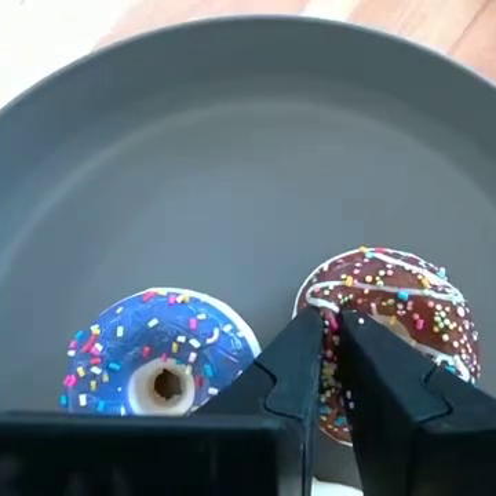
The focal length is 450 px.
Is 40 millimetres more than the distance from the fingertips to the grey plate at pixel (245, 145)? nope
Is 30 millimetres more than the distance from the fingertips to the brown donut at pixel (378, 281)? yep
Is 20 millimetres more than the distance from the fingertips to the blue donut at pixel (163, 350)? nope
